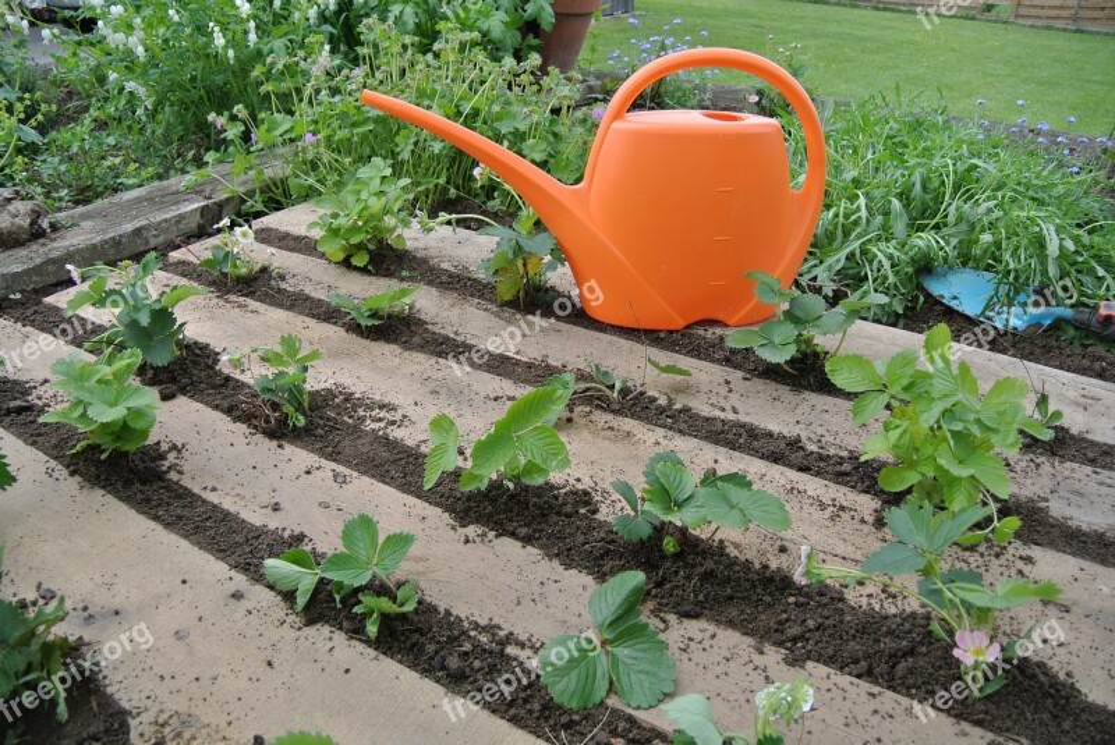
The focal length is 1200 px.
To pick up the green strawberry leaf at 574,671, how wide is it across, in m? Approx. 0.043 metres
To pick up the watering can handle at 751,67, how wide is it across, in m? Approx. 0.192 metres
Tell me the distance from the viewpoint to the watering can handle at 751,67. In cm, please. Approx. 106.0 centimetres
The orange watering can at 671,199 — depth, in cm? Approx. 107.9 centimetres
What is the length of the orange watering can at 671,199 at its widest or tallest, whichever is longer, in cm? Approx. 43.0 centimetres
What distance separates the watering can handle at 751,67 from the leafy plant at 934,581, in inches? Approx. 19.5 inches
